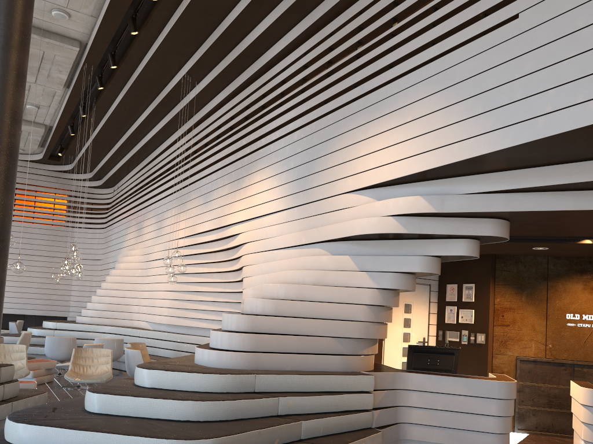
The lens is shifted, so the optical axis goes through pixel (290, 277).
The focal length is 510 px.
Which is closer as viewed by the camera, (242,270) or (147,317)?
(242,270)

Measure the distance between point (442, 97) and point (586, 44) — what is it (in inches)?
50.7

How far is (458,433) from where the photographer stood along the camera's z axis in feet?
17.7

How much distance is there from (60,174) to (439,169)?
15708mm

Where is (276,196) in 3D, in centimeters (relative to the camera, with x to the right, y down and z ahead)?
(-20, -113, 715)

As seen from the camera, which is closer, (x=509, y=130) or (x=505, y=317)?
(x=509, y=130)

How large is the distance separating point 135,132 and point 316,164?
746cm

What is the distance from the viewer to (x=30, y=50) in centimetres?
937

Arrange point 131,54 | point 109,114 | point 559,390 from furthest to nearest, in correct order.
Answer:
point 109,114 > point 131,54 > point 559,390

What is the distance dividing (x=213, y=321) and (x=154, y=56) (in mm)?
4912

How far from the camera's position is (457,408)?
5.39m

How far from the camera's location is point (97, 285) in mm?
17069

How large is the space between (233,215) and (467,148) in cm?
468

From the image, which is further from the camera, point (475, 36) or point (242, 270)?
point (242, 270)

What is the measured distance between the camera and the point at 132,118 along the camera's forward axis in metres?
11.8

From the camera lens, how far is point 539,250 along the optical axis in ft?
22.4

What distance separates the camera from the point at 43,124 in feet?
45.1

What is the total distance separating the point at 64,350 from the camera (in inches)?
386

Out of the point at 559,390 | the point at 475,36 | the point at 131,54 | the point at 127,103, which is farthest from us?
the point at 127,103

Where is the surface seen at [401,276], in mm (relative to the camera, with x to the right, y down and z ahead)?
(1165, -5, 5383)

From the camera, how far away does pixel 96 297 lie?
42.9 ft

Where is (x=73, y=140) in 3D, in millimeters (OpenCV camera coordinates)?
(-6120, -3847, 14379)

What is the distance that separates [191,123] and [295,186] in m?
4.79
